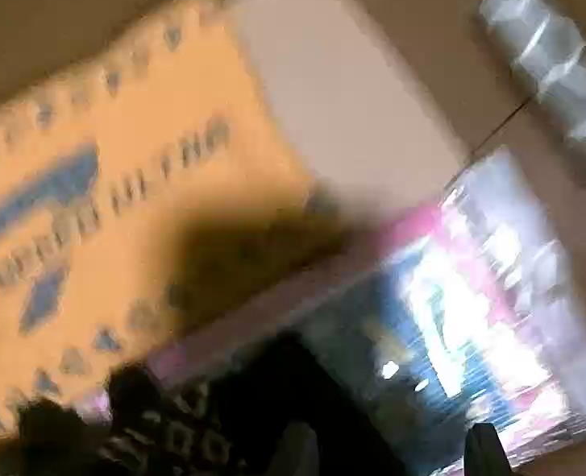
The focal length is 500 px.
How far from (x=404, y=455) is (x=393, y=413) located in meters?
0.015

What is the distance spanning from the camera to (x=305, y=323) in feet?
0.510

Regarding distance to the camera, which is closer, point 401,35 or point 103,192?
point 103,192

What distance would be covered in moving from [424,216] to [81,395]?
0.131m

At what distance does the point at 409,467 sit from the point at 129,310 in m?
0.104

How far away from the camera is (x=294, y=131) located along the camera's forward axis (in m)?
0.178

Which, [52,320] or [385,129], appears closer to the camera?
[52,320]

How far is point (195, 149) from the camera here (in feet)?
0.536

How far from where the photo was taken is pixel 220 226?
0.160 meters

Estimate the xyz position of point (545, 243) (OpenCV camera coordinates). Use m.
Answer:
(0.091, 0.000, 0.165)

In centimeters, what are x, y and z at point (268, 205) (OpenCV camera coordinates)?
(-0.8, -1.1, 16.2)

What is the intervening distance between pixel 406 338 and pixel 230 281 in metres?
0.060

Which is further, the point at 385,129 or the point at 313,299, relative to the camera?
the point at 385,129

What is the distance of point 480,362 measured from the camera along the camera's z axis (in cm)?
15.5

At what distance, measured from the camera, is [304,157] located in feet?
0.575

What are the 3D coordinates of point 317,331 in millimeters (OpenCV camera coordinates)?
(8, 29, 155)

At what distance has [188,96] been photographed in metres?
0.166

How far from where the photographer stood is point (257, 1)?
191 millimetres

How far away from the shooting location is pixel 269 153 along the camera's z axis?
0.164m

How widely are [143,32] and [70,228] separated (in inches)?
2.93
